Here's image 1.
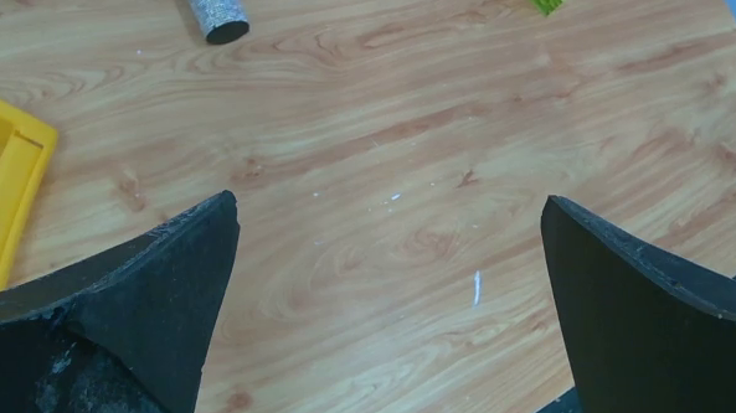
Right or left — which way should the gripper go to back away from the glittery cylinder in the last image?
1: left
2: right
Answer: 2
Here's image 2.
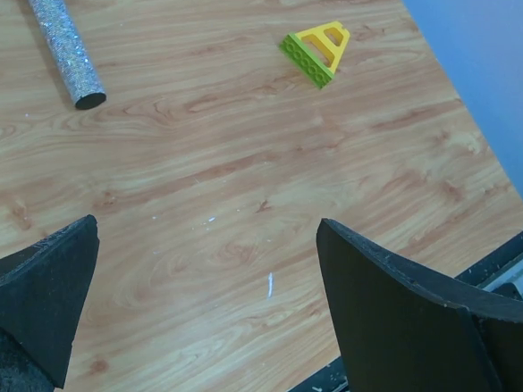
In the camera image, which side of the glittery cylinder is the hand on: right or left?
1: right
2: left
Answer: 1
